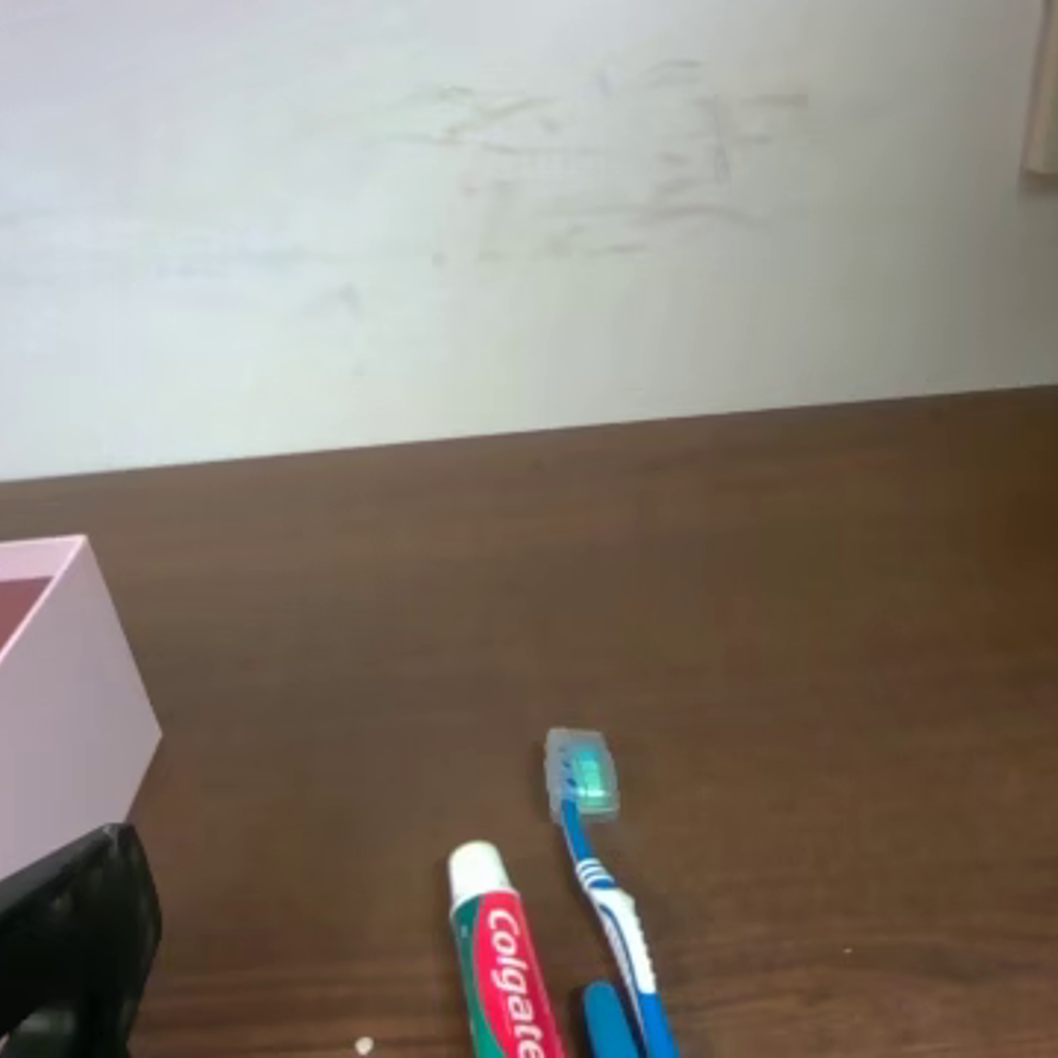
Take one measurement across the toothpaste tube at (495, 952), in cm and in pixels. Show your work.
Real size ≈ 1.9 cm
Opposite edges: (464, 958), (533, 946)
Apparent size = √((533 − 464)² + (958 − 946)²) = 70 px
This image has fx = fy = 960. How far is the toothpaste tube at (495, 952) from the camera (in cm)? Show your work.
Distance from the camera = focal length × real size ÷ apparent size = 960 × 1.9 ÷ 70 = 26.1 cm
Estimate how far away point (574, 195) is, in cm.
55.5
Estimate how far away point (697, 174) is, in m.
0.556
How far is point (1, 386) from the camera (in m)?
0.576
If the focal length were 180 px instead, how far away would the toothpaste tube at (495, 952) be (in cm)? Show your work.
Distance from the camera = focal length × real size ÷ apparent size = 180 × 1.9 ÷ 70 = 4.9 cm
